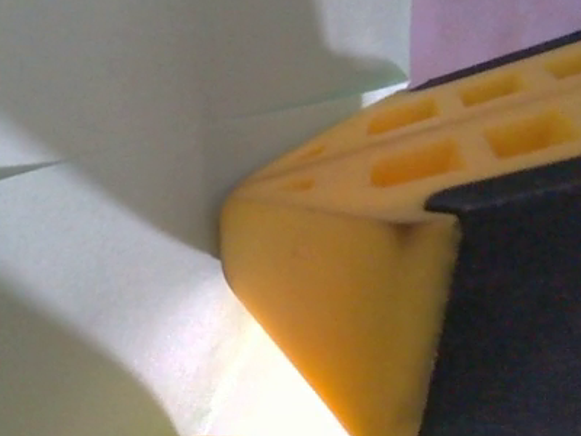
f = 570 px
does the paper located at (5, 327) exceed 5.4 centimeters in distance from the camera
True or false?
true
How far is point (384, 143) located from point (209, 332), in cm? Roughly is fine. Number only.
4
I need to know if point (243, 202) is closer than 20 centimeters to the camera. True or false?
true
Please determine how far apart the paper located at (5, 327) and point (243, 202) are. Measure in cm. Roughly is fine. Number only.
4
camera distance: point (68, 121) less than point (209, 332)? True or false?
true
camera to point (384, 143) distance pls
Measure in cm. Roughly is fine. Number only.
8
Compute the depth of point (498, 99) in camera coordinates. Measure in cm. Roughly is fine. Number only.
8
